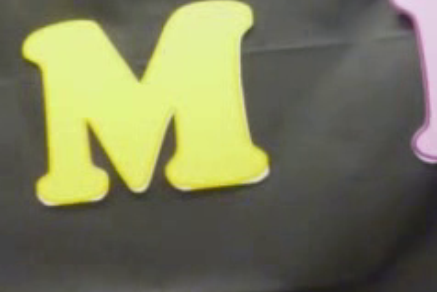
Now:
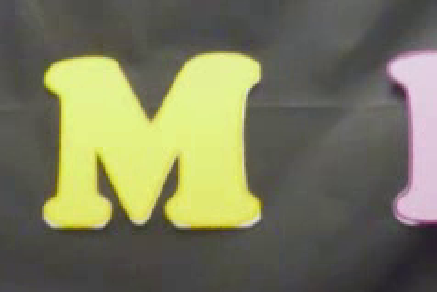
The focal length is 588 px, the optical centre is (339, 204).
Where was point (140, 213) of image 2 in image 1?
[139, 180]
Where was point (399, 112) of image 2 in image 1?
[408, 43]
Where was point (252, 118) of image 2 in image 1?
[249, 65]
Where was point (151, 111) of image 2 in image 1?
[139, 69]
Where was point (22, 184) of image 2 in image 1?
[13, 164]
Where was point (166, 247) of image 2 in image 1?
[171, 213]
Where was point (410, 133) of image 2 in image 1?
[422, 64]
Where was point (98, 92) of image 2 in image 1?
[80, 57]
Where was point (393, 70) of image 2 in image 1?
out of view
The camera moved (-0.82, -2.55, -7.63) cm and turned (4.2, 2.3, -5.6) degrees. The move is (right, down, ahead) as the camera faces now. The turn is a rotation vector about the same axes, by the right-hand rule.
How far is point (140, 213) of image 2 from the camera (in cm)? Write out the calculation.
Same point in image 1: (139, 180)
Lens distortion: too large to triangulate
Estimated depth ≈ 87.4 cm
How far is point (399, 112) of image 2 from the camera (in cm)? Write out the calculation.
Same point in image 1: (408, 43)
Lens distortion: too large to triangulate
Estimated depth ≈ 91.6 cm
